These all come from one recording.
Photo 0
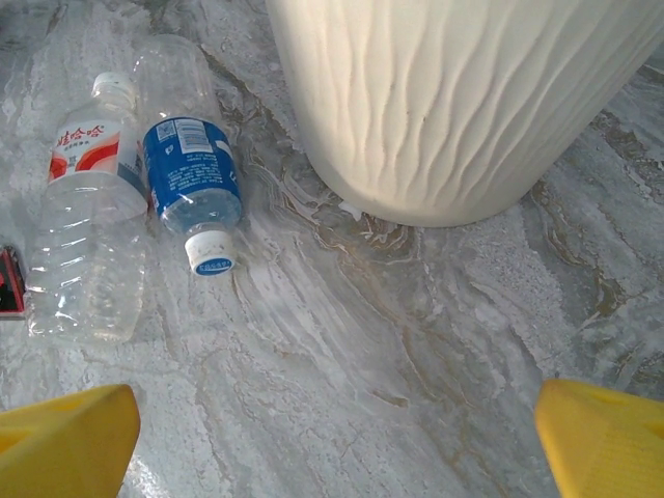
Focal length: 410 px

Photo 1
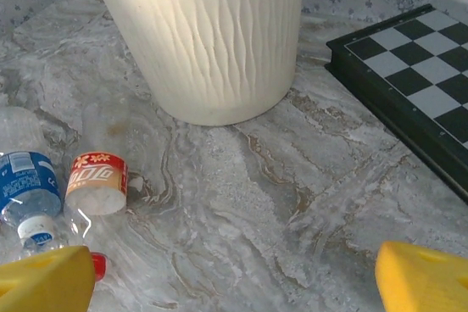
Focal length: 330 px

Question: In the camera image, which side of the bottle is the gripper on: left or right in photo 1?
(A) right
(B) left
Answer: (A) right

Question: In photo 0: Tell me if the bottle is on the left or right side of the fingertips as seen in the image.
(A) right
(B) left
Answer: (B) left

